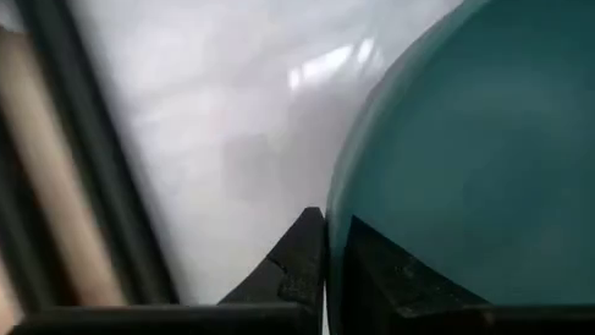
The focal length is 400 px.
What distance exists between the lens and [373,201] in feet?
0.39

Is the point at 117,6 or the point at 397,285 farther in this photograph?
the point at 117,6

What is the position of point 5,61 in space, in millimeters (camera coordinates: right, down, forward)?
(-157, -57, 207)

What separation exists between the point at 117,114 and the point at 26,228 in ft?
0.25

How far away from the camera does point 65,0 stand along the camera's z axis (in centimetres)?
20.0

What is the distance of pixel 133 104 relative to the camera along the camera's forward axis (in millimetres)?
207

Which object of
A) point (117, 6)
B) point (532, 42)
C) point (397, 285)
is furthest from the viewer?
point (117, 6)

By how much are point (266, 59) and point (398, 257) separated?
0.494ft

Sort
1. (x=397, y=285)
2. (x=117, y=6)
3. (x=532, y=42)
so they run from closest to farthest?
1. (x=397, y=285)
2. (x=532, y=42)
3. (x=117, y=6)

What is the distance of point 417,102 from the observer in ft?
0.39

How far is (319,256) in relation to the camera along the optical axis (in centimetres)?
7.7

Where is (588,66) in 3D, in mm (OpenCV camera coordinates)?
(89, -31, 121)

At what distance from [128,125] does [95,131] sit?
18 millimetres

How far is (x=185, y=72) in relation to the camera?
20.5 cm

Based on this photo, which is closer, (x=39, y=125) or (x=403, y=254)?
(x=403, y=254)

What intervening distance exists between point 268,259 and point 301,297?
1.6 cm

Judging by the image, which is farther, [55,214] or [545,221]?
[55,214]

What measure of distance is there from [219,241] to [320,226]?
0.13 meters

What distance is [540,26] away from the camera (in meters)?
0.11

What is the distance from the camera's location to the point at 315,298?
6.2 cm

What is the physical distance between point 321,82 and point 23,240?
176 mm

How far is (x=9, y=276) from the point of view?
0.675 ft

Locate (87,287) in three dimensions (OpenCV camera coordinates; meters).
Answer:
(-0.115, 0.066, 0.215)
